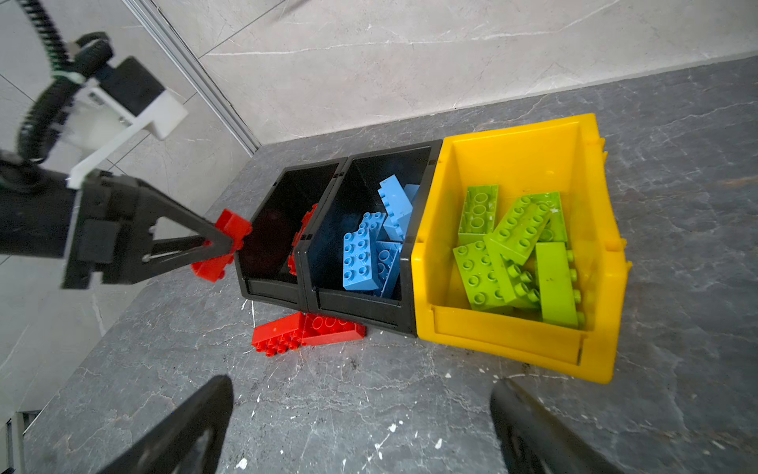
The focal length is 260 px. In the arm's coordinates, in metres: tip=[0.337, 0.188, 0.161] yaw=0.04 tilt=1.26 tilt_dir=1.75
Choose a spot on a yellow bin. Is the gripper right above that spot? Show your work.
Yellow bin: at (504, 336)
Spot straight below the gripper: (445, 447)
Error right in the image ≈ 0.060 m
Error up in the image ≈ 0.050 m
Image right, in the arm's axes = (cos(yaw), sin(yaw)) = (cos(0.04), sin(0.04)) = (0.999, 0.040)
Image up, in the arm's axes = (-sin(yaw), cos(yaw)) = (-0.040, 0.999)
Move = error right · image right + error up · image up = 0.060 · (0.999, 0.040) + 0.050 · (-0.040, 0.999) = (0.058, 0.052) m
New position = tip + move = (0.337, 0.188) + (0.058, 0.052) = (0.395, 0.240) m
Length of the move = √(0.058² + 0.052²) = 0.078 m
Lined up (within 0.02 m)? 0.078 ≥ 0.02, so no
